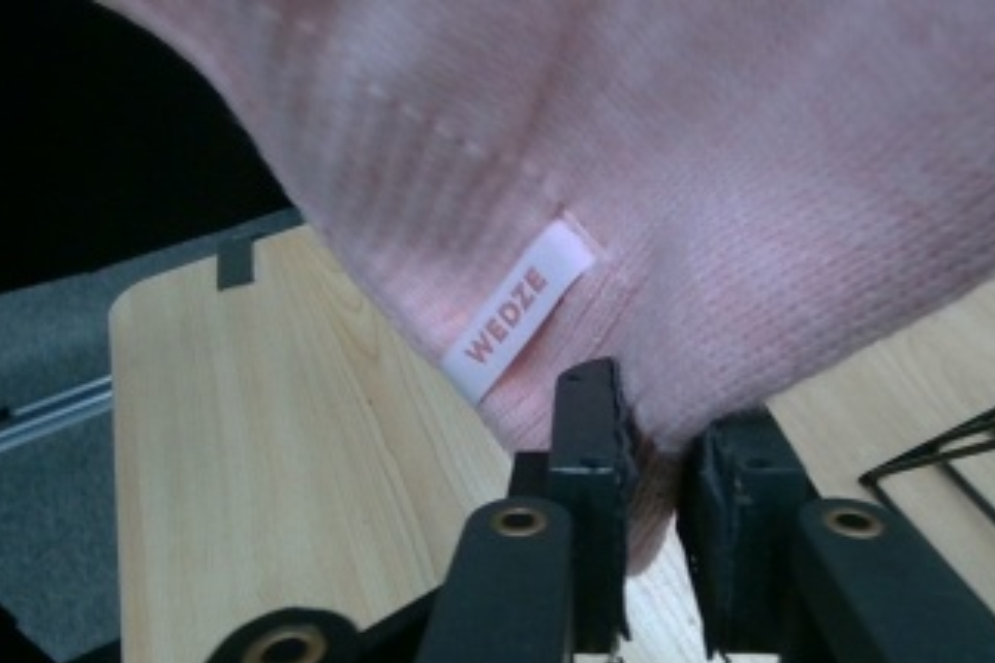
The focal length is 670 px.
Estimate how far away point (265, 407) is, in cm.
32.6
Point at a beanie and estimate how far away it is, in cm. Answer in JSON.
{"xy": [801, 187], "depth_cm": 9.1}
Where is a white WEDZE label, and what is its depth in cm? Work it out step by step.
Location: (519, 311)
Edge pixels: (498, 289), (541, 324)
Apparent span = √((541 − 498)² + (324 − 289)²) = 55 px
Actual span ≈ 1.2 cm
Depth = focal length × actual span / apparent span = 670 × 1.2 / 55 = 14.6 cm
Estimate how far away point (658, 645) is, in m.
0.24
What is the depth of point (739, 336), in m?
0.09
